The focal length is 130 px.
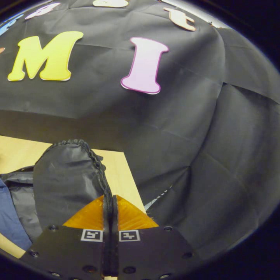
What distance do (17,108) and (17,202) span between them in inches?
19.98

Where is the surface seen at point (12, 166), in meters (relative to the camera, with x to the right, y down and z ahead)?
(-0.513, 0.115, 0.317)

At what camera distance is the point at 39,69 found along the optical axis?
35.8cm

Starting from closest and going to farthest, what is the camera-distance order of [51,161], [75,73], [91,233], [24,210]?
[91,233] → [51,161] → [24,210] → [75,73]

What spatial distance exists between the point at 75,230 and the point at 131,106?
55.3 centimetres

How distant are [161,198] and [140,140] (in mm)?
576

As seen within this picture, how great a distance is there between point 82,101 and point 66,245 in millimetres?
557

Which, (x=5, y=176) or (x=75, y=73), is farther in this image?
(x=75, y=73)

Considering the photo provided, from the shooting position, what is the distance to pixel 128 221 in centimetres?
8.2

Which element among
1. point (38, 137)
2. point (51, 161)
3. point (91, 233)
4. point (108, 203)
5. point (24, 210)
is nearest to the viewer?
point (91, 233)

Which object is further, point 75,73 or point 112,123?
point 112,123

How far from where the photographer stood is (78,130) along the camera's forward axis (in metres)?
0.561

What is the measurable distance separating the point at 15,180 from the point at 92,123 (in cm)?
43.0

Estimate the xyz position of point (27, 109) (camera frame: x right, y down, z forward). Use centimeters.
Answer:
(-50.6, -18.9, 41.8)

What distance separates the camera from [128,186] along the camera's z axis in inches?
19.76

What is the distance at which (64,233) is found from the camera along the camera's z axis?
4.8 cm

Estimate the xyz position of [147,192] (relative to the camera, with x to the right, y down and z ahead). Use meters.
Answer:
(0.073, 0.429, 0.878)

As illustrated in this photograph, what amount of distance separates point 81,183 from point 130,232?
0.344ft

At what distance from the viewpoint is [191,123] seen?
65.0cm

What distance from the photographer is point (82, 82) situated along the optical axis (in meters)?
0.448

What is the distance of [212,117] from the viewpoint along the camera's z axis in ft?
2.150

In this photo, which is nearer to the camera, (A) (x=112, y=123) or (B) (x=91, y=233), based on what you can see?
(B) (x=91, y=233)

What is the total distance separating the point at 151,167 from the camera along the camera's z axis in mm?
763
